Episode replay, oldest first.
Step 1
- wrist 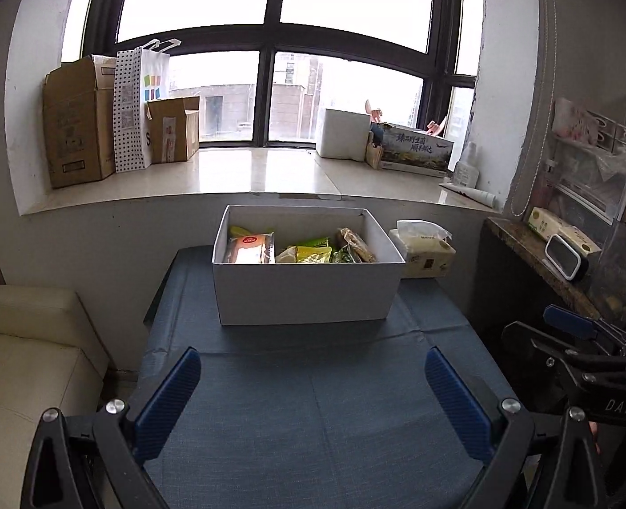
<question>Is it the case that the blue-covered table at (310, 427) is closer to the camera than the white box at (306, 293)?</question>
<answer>yes</answer>
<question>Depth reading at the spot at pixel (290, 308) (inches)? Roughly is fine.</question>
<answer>16</answer>
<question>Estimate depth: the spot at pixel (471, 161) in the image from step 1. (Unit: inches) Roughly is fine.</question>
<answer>32</answer>
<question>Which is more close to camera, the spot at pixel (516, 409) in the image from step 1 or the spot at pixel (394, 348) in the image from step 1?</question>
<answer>spot at pixel (516, 409) in the image from step 1</answer>
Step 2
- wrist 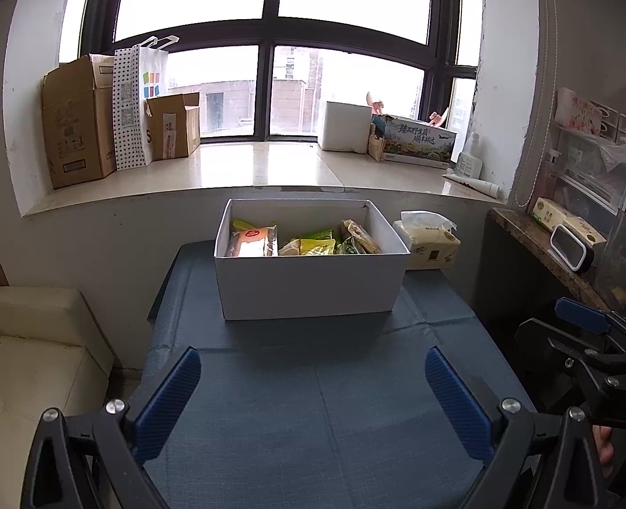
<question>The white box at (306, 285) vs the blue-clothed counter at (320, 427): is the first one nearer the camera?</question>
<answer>no</answer>
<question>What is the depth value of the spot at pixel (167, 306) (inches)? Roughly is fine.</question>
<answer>17</answer>
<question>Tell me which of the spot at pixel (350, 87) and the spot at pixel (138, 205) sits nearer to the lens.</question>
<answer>spot at pixel (138, 205)</answer>
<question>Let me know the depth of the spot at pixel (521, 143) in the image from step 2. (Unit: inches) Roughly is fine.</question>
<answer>23</answer>
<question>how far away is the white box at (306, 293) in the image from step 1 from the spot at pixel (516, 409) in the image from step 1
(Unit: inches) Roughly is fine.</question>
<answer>14</answer>
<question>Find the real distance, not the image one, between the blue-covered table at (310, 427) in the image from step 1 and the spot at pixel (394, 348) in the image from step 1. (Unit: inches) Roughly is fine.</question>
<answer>7</answer>
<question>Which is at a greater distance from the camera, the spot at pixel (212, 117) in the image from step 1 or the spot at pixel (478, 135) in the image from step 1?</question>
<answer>spot at pixel (212, 117) in the image from step 1</answer>
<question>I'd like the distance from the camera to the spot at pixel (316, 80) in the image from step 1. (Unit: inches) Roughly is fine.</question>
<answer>37</answer>
